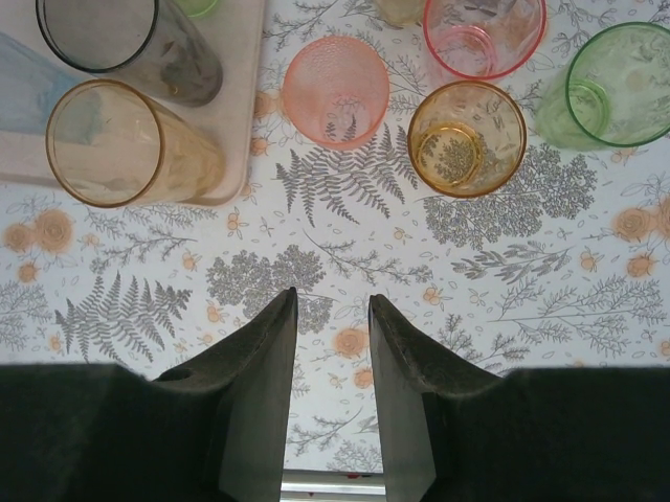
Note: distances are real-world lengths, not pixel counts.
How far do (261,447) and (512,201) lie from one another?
0.357 metres

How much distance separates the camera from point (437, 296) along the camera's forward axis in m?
0.394

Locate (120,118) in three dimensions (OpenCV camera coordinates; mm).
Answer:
(-146, -88, 276)

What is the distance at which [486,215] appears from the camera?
38.3 cm

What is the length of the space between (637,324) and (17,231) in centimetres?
62.8

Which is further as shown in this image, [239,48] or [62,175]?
[239,48]

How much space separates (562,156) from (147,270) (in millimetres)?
418

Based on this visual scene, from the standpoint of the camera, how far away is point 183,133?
0.299 m

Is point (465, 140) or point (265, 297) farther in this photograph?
point (265, 297)

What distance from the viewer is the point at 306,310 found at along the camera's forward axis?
1.342ft

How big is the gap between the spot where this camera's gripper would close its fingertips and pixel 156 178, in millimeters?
177

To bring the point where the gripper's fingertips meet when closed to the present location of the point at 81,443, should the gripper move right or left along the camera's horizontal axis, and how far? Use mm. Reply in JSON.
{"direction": "left", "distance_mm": 18}

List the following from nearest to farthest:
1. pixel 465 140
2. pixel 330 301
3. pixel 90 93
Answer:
pixel 90 93 → pixel 465 140 → pixel 330 301

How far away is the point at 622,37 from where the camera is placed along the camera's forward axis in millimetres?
288

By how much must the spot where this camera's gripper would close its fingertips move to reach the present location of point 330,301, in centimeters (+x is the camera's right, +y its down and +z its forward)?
(-0.5, 3.2, 25.7)

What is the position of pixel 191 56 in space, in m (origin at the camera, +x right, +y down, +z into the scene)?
(-0.113, -0.149, 0.316)

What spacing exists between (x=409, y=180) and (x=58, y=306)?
39.2cm

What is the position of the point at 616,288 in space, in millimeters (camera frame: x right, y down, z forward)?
(258, 36, 377)

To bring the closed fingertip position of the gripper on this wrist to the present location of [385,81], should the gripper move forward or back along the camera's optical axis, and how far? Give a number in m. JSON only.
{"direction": "forward", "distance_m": 0.140}

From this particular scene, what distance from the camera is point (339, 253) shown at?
401mm

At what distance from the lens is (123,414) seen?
3.6cm

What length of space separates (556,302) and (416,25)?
0.288m

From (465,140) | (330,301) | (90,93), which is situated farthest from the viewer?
(330,301)

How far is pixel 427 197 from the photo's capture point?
38.7 centimetres

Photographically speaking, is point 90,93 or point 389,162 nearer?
point 90,93

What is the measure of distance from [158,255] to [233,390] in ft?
1.298

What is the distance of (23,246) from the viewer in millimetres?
436
